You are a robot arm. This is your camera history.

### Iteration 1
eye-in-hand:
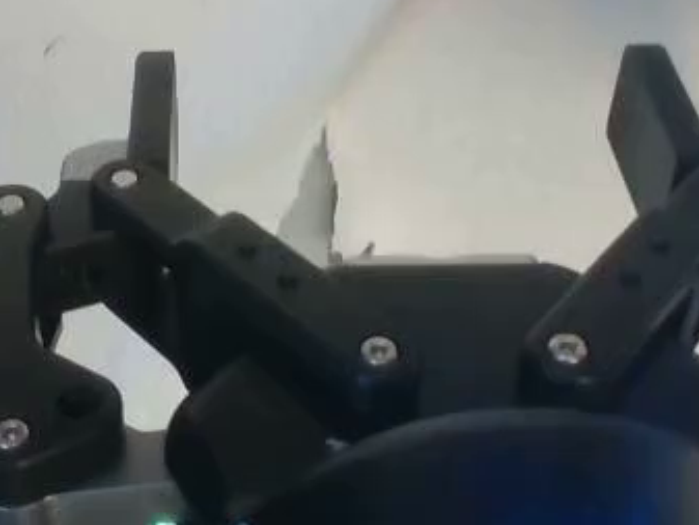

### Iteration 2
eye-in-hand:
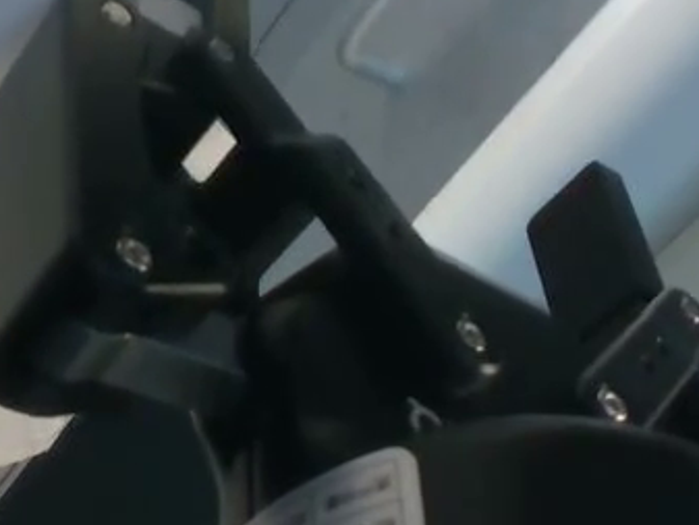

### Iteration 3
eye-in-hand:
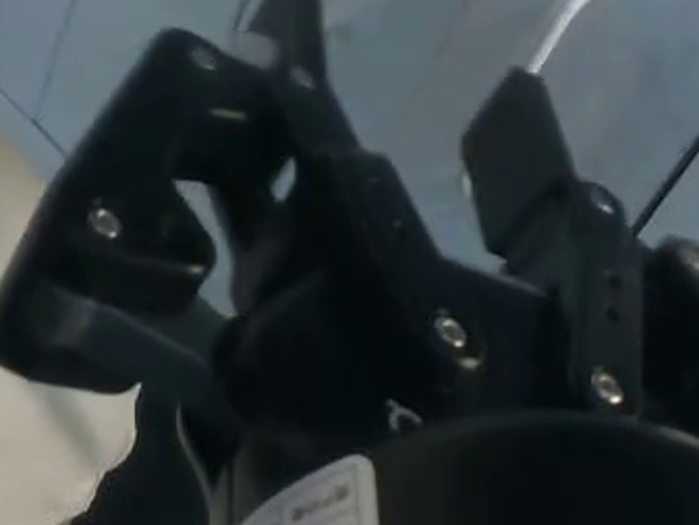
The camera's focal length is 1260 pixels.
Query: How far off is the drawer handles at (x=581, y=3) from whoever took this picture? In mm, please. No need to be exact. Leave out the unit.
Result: 342
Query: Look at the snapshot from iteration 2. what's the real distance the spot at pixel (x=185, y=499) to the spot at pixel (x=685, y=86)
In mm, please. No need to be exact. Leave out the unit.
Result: 933
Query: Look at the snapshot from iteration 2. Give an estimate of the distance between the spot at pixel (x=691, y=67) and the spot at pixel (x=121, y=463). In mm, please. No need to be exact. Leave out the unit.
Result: 904
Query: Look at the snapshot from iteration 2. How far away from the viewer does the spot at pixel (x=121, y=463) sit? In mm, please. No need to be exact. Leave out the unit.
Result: 1265
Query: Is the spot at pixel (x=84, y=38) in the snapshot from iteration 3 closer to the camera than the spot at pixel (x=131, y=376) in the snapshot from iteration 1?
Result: Yep
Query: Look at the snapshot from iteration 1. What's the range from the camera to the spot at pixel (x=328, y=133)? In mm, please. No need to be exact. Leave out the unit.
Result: 678
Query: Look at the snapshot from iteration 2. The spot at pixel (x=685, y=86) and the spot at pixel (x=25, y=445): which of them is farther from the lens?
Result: spot at pixel (x=25, y=445)
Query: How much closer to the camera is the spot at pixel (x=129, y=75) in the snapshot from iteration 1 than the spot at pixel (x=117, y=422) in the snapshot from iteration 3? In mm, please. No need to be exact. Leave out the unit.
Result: 331
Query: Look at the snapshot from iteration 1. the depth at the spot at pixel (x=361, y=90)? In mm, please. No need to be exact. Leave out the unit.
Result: 663
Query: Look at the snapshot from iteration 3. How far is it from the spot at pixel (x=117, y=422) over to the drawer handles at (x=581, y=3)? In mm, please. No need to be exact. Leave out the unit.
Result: 702
